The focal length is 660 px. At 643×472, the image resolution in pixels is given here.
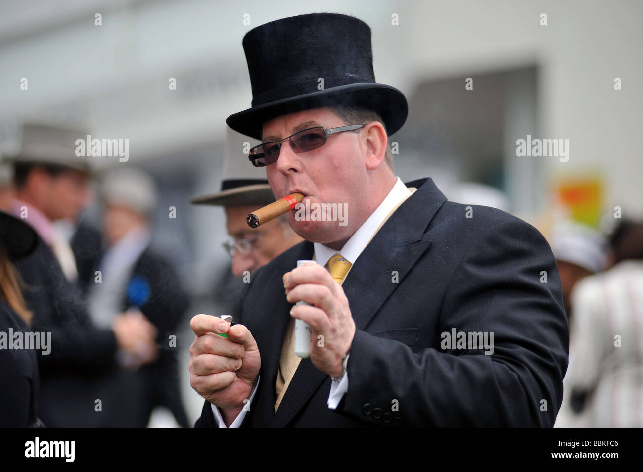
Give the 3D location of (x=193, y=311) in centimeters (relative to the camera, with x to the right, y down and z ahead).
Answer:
(-62, 37, 320)

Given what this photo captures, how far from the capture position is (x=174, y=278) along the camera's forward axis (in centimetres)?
346

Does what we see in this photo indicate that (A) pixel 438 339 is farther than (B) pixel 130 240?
No

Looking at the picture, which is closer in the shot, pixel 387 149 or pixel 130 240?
pixel 387 149

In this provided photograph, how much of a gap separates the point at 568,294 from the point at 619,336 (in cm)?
78

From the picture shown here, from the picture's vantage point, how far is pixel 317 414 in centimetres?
200

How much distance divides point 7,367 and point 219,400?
936 mm

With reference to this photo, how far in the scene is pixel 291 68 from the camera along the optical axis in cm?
225

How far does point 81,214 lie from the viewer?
4.02 m

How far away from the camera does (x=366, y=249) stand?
212 centimetres

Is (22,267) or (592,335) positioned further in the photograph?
(592,335)

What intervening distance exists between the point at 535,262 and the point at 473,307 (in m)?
0.23

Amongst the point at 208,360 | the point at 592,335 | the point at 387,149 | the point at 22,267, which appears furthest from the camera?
the point at 592,335

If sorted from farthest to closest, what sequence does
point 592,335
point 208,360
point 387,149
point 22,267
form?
1. point 592,335
2. point 22,267
3. point 387,149
4. point 208,360

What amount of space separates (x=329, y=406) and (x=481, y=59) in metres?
3.68

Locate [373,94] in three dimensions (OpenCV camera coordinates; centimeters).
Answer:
(18, -48, 224)

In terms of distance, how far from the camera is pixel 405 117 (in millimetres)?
2438

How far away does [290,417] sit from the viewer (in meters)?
2.04

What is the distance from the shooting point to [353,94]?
220 cm

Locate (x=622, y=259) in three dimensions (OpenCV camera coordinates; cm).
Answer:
(185, 14, 407)

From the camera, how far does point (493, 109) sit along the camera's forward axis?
4070mm

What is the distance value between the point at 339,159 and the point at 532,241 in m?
0.66
